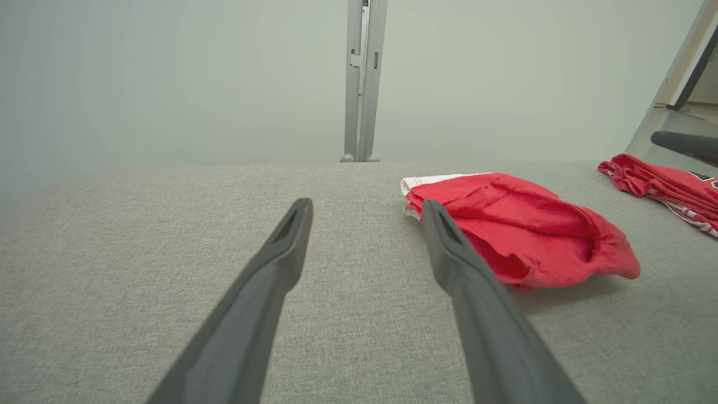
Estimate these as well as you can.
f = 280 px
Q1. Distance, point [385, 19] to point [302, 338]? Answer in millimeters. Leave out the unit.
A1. 639

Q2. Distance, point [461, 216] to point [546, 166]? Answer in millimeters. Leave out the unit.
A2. 325

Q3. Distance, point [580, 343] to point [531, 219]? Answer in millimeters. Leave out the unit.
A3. 98

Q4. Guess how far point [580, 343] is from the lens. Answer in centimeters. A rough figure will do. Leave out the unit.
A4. 19

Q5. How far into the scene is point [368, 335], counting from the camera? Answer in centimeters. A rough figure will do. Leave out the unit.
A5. 19

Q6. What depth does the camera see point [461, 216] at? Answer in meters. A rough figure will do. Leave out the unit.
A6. 0.25

